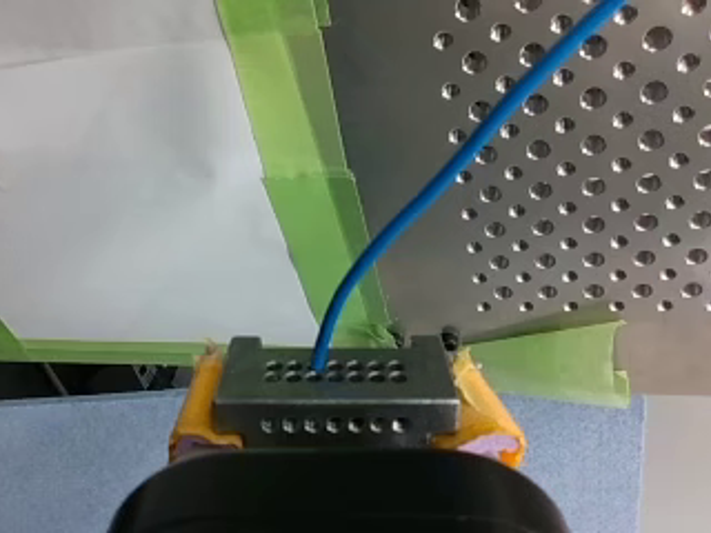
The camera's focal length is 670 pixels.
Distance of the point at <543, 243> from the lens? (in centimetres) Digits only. 30.6
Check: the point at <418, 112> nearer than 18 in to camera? Yes
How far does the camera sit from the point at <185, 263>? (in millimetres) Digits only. 370
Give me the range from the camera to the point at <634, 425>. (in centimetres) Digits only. 40.1
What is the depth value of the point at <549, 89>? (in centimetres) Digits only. 25.5
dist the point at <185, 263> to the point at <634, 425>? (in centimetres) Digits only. 27.7
